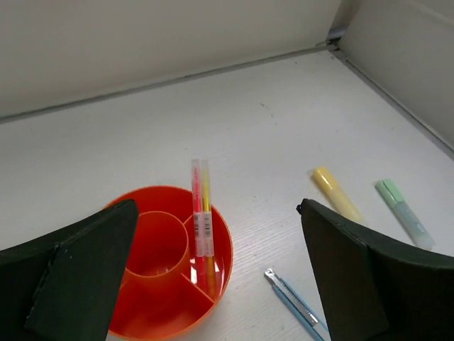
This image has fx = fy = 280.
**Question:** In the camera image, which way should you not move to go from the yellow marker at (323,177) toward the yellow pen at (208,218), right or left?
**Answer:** right

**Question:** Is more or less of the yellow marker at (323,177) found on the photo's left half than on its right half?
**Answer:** less

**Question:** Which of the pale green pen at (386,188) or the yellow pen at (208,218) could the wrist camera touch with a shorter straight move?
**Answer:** the yellow pen

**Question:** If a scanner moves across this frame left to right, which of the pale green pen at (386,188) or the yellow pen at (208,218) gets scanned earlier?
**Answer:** the yellow pen

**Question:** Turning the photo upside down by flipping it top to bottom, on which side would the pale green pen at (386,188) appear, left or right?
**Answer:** right

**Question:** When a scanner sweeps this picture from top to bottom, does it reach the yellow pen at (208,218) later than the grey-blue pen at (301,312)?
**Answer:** no

